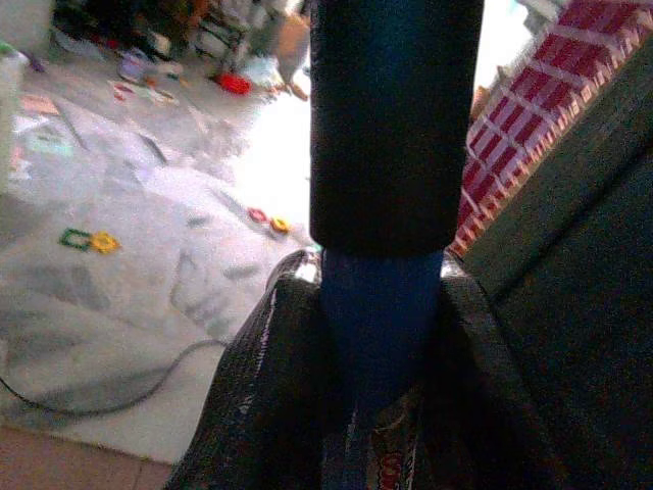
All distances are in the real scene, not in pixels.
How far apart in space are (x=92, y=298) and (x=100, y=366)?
0.699 feet

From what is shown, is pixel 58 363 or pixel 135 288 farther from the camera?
pixel 135 288

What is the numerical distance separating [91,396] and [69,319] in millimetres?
219

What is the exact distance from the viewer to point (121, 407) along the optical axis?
919mm

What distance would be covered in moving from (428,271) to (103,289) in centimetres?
124.7

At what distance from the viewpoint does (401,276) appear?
0.203 feet

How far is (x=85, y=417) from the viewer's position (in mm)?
875

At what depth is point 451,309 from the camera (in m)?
0.068

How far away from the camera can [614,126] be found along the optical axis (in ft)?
1.672

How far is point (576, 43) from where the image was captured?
22.97 inches

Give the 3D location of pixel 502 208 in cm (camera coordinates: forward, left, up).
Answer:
(59.2, -25.1, 4.6)

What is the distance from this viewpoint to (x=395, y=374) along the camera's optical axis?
70 millimetres

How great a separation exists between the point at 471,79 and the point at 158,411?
1.062 m

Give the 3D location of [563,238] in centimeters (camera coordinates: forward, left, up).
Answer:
(59.1, -33.8, 0.3)

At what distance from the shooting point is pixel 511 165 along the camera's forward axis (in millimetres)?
605

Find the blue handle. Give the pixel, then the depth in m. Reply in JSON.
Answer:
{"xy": [383, 316], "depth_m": 0.065}

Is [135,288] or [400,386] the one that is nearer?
[400,386]

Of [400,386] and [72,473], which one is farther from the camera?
[72,473]
